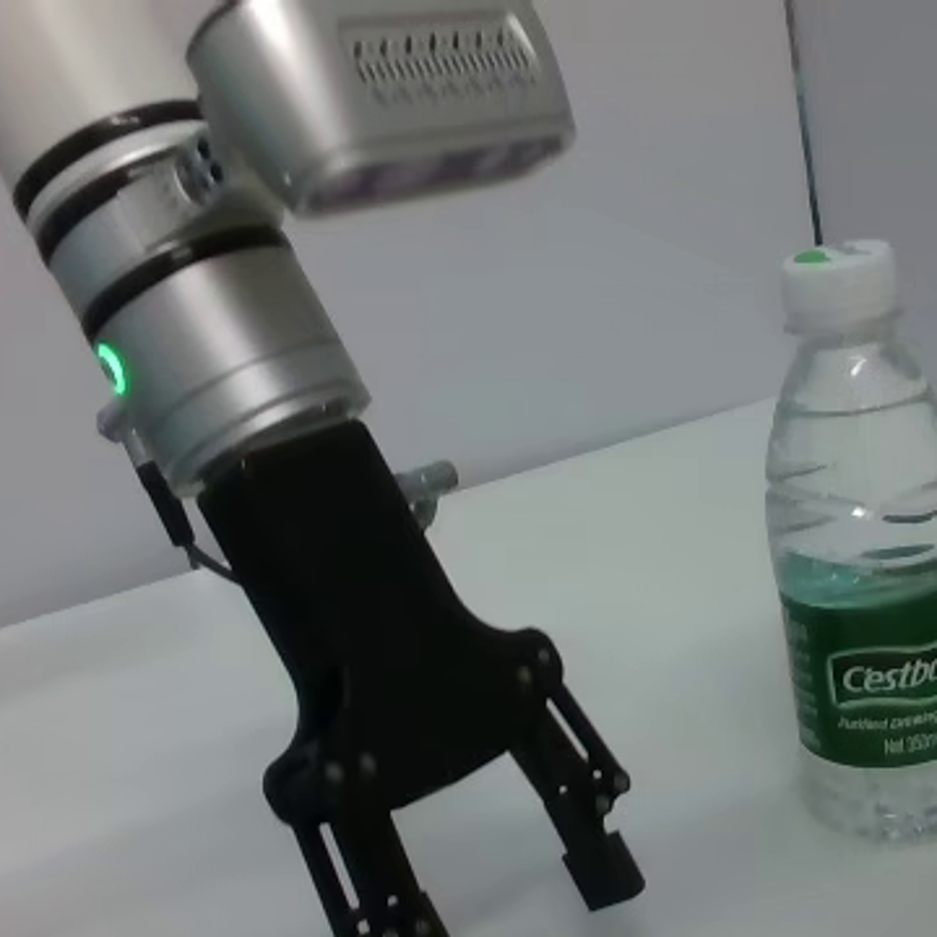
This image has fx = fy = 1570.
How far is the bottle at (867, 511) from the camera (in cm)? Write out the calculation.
True size ≈ 17.9 cm
Endpoints: (835, 248), (909, 839)
Size in the image = √((909 - 835)² + (839 - 248)²) = 596 px
Depth = focal length · true size / size in the image = 1570 · 17.9 / 596 = 47.2 cm
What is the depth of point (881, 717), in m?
0.47
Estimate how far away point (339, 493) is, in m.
0.39
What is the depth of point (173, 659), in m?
0.75
